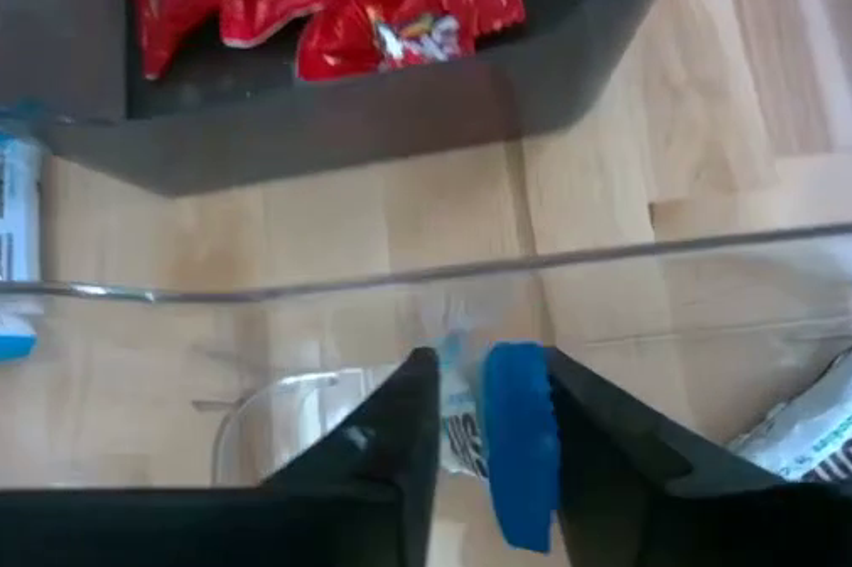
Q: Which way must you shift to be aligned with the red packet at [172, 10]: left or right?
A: Left
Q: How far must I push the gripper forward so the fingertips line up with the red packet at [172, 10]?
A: Approx. 118 millimeters
